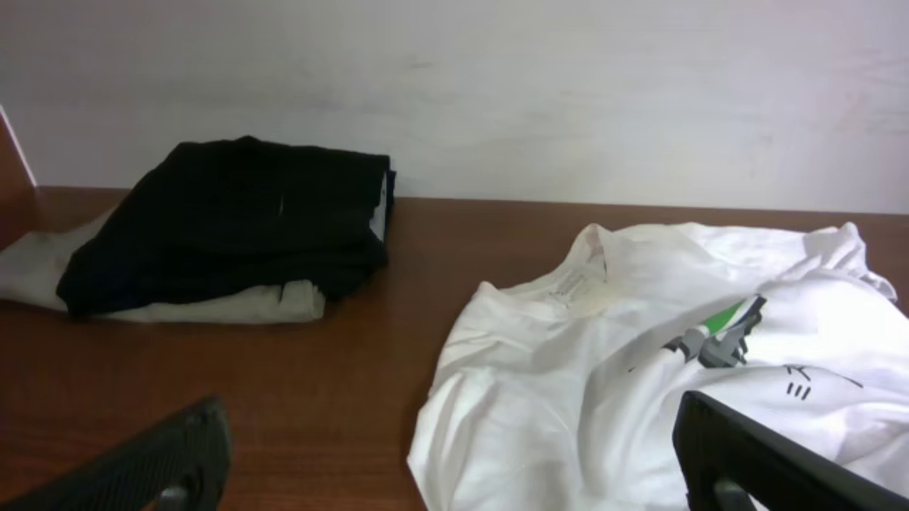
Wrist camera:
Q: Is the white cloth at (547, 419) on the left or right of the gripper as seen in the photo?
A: Right.
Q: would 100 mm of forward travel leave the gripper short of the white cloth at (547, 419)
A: Yes.
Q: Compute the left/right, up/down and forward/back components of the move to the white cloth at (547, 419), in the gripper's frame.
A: 60 mm to the right, 155 mm down, 153 mm forward.
